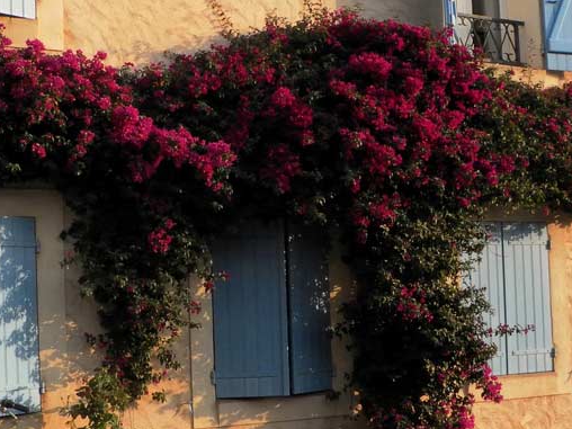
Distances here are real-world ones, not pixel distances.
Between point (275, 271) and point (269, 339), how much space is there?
569 mm

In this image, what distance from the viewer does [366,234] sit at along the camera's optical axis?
30.8 ft

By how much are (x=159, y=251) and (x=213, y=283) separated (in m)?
0.81

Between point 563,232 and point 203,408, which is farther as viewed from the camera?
point 563,232

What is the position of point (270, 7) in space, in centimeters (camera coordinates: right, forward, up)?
(-13, 1010, 177)

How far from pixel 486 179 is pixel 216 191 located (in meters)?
2.47

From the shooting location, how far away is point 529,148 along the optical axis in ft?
34.2

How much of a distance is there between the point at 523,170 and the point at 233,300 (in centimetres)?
284

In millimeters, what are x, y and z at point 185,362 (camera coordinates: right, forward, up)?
(-797, 9236, -1167)

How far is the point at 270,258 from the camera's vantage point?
9.72 meters

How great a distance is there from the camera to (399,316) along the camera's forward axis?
9457mm

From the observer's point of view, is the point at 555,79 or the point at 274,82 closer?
the point at 274,82

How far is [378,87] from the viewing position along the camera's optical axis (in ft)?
30.8

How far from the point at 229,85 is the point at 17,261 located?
2.12m

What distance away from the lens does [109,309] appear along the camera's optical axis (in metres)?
8.83

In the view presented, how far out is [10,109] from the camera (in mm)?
8228

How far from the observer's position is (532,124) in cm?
1058

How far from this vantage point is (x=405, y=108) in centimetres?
938

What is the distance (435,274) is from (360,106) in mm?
1510

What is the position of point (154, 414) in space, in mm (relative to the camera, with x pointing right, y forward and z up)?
(-1018, 9041, -1556)
